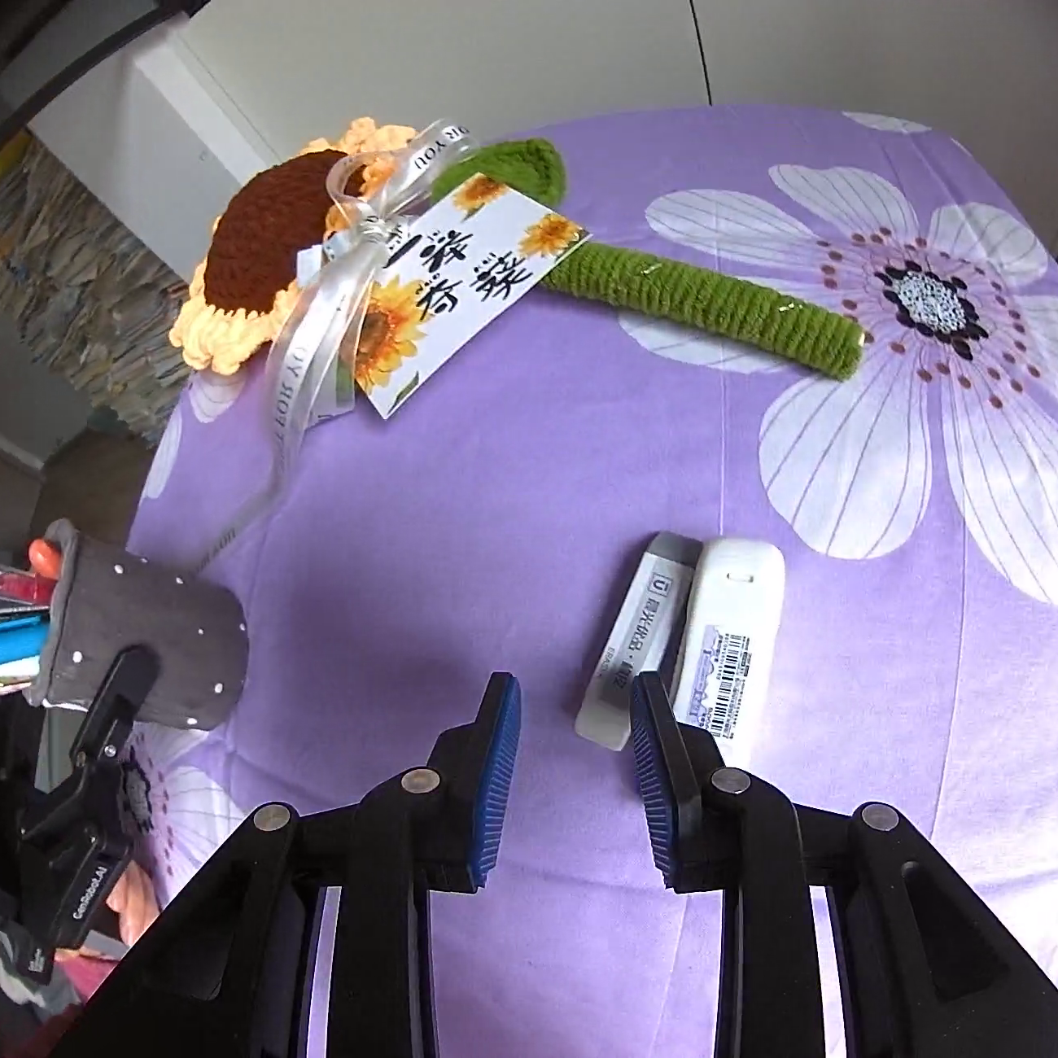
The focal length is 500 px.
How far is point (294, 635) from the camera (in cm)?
18.2
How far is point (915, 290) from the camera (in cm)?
15.6
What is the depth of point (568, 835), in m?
0.132
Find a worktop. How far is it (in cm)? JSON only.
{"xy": [867, 692], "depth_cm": 12.3}
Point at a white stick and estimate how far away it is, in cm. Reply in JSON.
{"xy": [733, 636], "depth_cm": 12.3}
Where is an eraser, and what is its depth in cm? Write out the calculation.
Position in the image: (637, 644)
Edge pixels: (597, 743), (685, 537)
Size in the image = sqrt((685 - 597)^2 + (743 - 537)^2) = 224 px
Real size ≈ 6.5 cm
Depth = focal length * real size / size in the image = 500 * 6.5 / 224 = 14.5 cm
